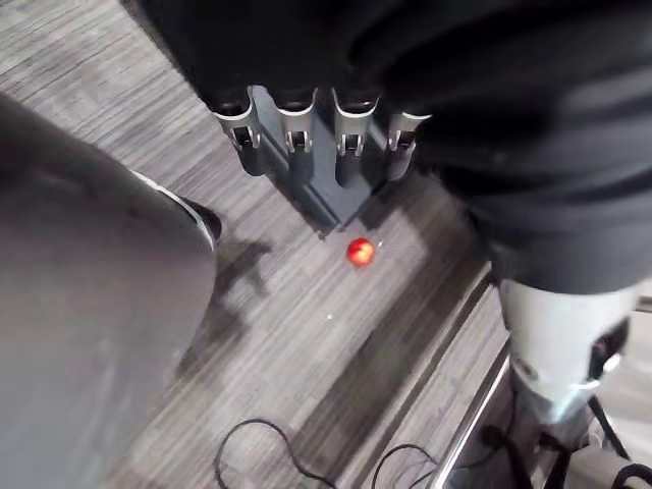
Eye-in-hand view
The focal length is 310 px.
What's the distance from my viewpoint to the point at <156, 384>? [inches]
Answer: 5.0 in
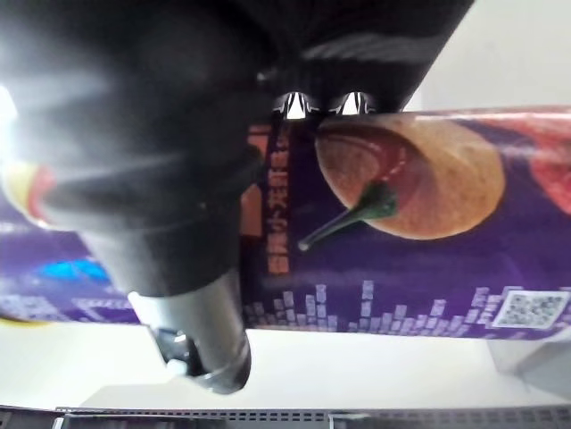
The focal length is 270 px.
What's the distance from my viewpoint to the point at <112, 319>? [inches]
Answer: 3.4 in
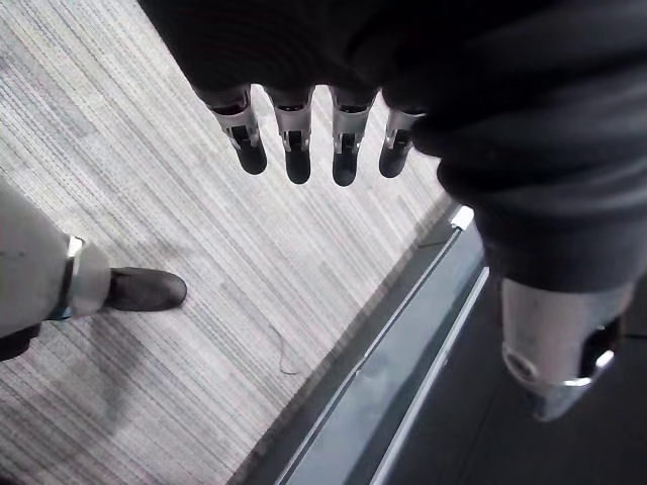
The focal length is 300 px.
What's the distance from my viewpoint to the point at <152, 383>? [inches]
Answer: 18.4 in
